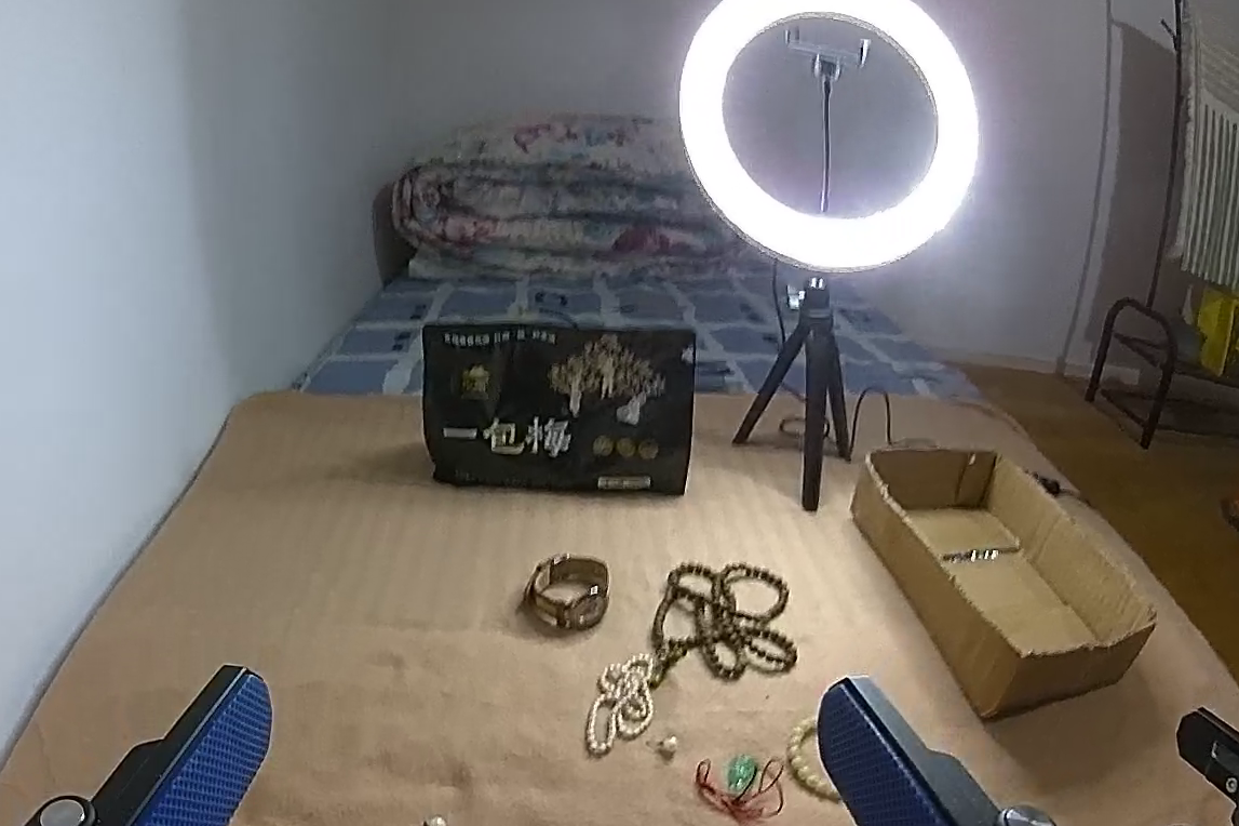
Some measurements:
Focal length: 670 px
[request] If pixel size alone were used to judge real size, would that method underestimate or overestimate the loose pearl relative to the gold watch?
[reply] overestimate
[request] For the shortest reach from an image edge to the loose pearl, should the arm enter from the left or right edge?
[reply] left
[request] Does the gold watch fail to be farther from the camera than the loose pearl?
[reply] no
[request] To keep a napkin apart from the loose pearl, which side of the photo, right or left, should it be placed on?
[reply] right
